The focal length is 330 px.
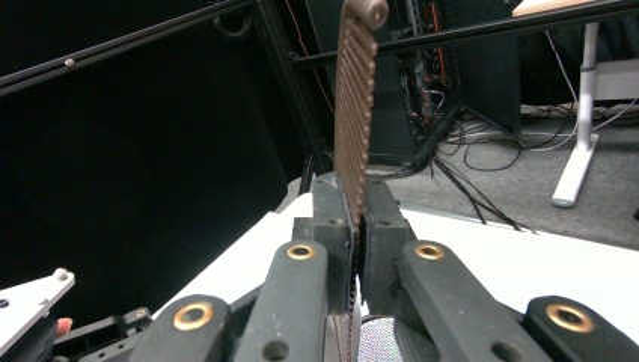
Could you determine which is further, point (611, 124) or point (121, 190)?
point (611, 124)

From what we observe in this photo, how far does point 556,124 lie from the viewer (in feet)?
5.49

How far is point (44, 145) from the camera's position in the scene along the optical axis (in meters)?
0.86

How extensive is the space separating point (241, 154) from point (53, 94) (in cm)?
63.9

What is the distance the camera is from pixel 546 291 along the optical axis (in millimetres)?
350

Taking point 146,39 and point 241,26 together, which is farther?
point 241,26

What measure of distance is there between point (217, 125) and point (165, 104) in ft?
0.69

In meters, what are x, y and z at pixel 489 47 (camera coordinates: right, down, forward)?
(0.799, -0.624, 1.527)

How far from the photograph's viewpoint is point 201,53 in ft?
3.81

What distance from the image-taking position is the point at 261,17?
3.936 feet

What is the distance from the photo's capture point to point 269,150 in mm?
1463

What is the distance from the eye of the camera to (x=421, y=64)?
1.76 meters

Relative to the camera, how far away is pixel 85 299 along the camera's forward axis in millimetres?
977

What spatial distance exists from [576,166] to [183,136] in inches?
60.92

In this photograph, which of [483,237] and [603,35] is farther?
[603,35]

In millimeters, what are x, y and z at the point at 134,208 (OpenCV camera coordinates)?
(-592, 92, 1051)

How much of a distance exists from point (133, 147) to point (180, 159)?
158 millimetres
